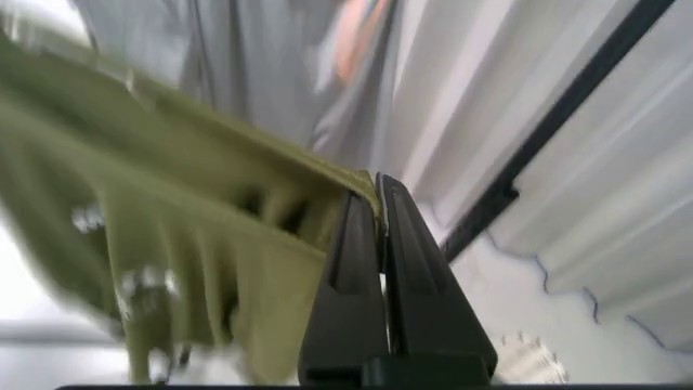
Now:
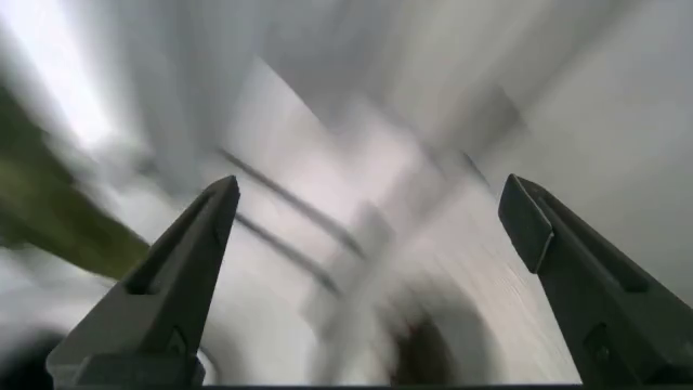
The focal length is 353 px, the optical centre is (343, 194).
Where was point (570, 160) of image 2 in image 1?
[588, 225]
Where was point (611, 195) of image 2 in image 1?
[638, 259]
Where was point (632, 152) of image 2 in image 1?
[652, 215]
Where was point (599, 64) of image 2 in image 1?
[602, 134]
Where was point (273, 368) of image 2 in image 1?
out of view
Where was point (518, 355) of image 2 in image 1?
out of view
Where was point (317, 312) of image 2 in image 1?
out of view
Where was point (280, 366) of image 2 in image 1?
out of view
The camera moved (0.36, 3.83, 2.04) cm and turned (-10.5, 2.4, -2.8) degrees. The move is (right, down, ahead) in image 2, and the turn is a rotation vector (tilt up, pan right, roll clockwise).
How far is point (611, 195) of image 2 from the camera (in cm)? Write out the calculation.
Same point in image 1: (638, 259)
Lens distortion: too large to triangulate
Estimated depth ≈ 106.7 cm
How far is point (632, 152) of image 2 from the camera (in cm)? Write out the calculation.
Same point in image 1: (652, 215)
Lens distortion: too large to triangulate
Estimated depth ≈ 94.4 cm
